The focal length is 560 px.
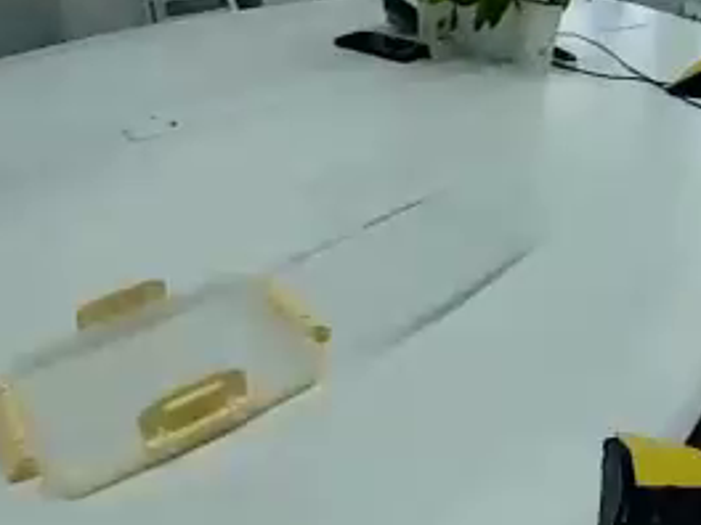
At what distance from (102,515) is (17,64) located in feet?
3.100

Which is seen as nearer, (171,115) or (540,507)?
(540,507)

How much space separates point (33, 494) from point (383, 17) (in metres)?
1.176

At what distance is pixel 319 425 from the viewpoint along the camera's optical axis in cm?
29.3

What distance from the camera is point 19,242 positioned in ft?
1.341

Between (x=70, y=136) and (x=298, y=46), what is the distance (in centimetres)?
47.9

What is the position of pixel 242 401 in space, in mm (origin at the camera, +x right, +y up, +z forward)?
(-55, -75, 288)

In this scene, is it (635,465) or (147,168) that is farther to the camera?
(147,168)

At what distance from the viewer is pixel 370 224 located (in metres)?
0.459

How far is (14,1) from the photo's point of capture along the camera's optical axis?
3.047 ft

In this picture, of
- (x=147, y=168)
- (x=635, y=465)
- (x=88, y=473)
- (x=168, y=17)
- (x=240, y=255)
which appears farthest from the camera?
(x=168, y=17)

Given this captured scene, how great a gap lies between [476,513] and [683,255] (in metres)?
0.312

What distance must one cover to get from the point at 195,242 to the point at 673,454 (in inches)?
15.03

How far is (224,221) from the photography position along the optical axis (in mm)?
453

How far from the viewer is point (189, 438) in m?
0.269

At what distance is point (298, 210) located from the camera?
473 millimetres

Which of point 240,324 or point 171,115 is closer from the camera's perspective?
point 240,324

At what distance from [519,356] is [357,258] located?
14.3 centimetres

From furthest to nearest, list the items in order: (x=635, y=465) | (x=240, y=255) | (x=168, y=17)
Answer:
1. (x=168, y=17)
2. (x=240, y=255)
3. (x=635, y=465)

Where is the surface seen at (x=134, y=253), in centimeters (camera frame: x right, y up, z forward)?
(-16.5, 0.4, 40.9)

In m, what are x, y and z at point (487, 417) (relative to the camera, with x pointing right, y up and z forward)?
(0.077, -0.087, 0.299)

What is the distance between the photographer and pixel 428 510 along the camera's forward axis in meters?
0.252

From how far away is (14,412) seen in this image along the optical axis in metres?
0.272
